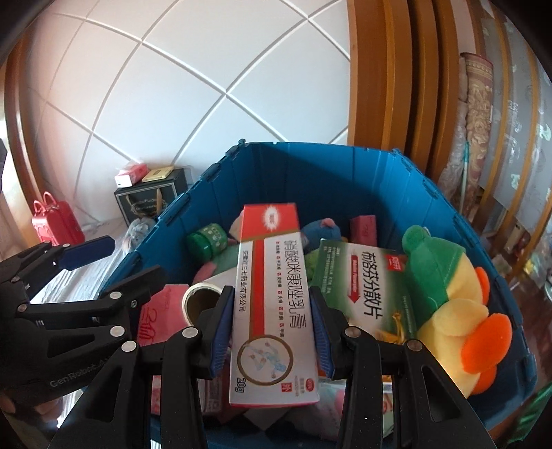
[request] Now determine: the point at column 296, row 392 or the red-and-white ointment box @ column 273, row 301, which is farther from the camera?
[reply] The red-and-white ointment box @ column 273, row 301
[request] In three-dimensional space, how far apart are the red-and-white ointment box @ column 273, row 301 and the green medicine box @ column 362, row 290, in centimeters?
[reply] About 8.2cm
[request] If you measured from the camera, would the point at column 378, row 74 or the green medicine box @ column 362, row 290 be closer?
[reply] The green medicine box @ column 362, row 290
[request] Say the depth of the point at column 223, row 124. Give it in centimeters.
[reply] About 66.9cm
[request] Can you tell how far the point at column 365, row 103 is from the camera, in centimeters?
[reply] About 55.0cm
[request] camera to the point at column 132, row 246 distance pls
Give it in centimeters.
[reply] About 60.6cm
